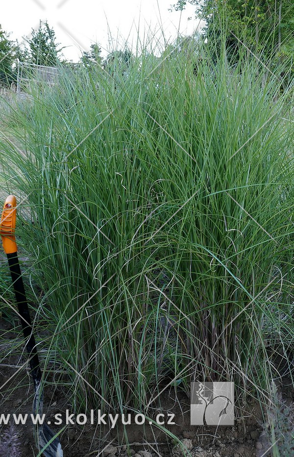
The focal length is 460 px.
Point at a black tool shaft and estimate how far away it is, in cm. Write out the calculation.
Position in the image: (24, 317)
Endpoints: (12, 254), (38, 383)
Size in pixels = √((38 - 12)² + (383 - 254)²) = 132 px
True size ≈ 53.0 cm
Depth = focal length · true size / size in pixels = 460 · 53.0 / 132 = 184.7 cm
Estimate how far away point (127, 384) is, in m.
1.922
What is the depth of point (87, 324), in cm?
197.0
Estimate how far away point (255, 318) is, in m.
2.005
